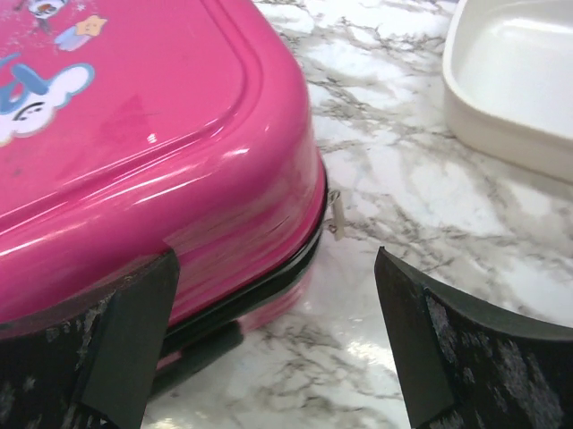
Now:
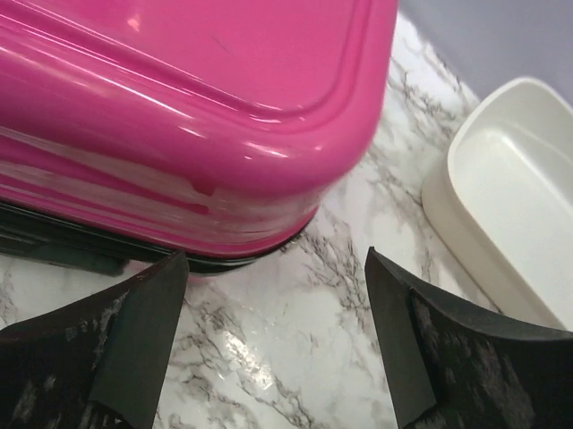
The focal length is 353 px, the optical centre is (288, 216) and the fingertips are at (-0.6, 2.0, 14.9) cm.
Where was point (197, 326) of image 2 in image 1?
[291, 352]
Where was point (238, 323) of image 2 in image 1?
[326, 333]
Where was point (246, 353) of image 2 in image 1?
[347, 357]
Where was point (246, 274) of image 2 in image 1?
[314, 286]
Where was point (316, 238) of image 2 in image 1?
[363, 222]
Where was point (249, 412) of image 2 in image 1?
[376, 412]
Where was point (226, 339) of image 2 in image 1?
[323, 352]
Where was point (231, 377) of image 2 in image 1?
[343, 386]
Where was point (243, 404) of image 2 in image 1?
[366, 407]
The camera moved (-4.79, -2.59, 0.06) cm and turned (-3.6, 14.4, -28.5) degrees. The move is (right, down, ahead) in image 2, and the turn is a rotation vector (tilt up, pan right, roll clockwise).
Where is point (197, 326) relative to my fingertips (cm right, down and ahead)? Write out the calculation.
Same point in image 1: (291, 352)
Lens distortion: small
Corrected for the turn = (291, 352) rotated by (3.6, -14.4, 28.5) degrees = (142, 297)
Disparity in x = 142 − 197 = -55 px
Pixels from centre = 142 − 288 = -146 px
Depth = (focal length × move right − pixels from centre × move ahead) / disparity = (353 × (-4.79) − (-146) × 0.06) / (-55) = (-1690.87 − (-8.76)) / (-55) = -1682.11 / (-55) = 30.6 cm
Right of the camera ≈ -8.0 cm
Down from the camera ≈ 9.6 cm
From the fingertips = (right, down, depth) − fingertips = (-8.0, 9.6, 30.6) − (-0.6, 2.0, 14.9) = (-7.4, 7.6, 15.7) cm
Between the fingers? no
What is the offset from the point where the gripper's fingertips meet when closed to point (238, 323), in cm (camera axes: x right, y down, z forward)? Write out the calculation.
Same point in image 1: (326, 333)
Lens distortion: small
Corrected for the turn = (326, 333) rotated by (3.6, -14.4, 28.5) degrees = (185, 294)
Disparity in x = 185 − 238 = -53 px
Pixels from centre = 185 − 288 = -103 px
Depth = (focal length × move right − pixels from centre × move ahead) / disparity = (353 × (-4.79) − (-103) × 0.06) / (-53) = (-1690.87 − (-6.18)) / (-53) = -1684.69 / (-53) = 31.8 cm
Right of the camera = (x − centre x) × depth / focal length = (238 − 288) × 31.8 / 353 = -4.5 cm
Down from the camera = (y − centre y) × depth / focal length = (323 − 216) × 31.8 / 353 = 9.6 cm
From the fingertips = (right, down, depth) − fingertips = (-4.5, 9.6, 31.8) − (-0.6, 2.0, 14.9) = (-3.9, 7.6, 16.9) cm
Between the fingers? no
